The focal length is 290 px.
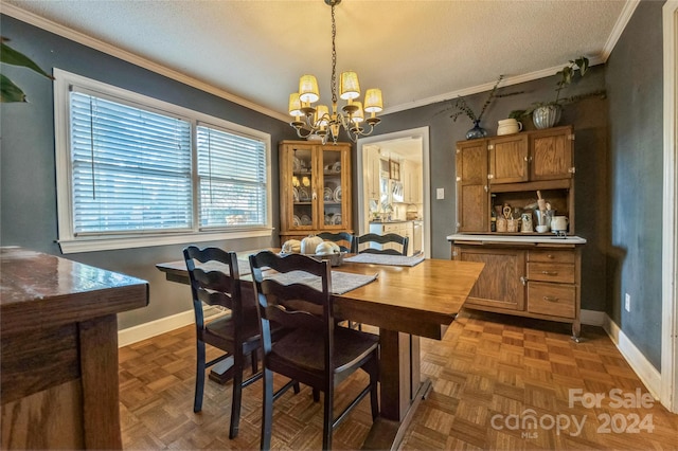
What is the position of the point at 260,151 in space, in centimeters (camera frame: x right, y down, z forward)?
(-99, -92, 361)

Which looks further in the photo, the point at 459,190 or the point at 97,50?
the point at 459,190

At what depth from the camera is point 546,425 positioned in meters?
1.46

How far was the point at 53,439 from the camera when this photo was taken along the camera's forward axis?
0.38m

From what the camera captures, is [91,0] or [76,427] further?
[91,0]

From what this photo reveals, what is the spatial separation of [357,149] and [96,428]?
388cm

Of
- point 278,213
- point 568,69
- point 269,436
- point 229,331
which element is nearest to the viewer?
point 269,436

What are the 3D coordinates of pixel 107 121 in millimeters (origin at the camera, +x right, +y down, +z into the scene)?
(-1848, -833, 2305)

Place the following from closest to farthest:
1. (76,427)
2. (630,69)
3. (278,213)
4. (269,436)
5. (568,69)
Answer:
(76,427) < (269,436) < (630,69) < (568,69) < (278,213)

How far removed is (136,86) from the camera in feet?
8.12

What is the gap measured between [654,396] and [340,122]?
255 cm

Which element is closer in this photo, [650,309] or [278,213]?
[650,309]

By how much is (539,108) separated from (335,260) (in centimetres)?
243

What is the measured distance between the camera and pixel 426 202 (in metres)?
3.48

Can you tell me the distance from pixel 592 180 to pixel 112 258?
4224mm

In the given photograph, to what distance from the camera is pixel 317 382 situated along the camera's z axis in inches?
46.8

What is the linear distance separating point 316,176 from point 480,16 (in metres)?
2.35

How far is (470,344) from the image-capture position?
7.71 ft

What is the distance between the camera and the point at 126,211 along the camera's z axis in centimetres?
241

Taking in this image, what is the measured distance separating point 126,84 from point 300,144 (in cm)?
185

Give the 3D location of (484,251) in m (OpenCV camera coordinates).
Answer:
(1.37, 0.24, 2.72)

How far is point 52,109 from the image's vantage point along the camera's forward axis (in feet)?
6.70

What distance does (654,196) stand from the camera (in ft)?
5.66
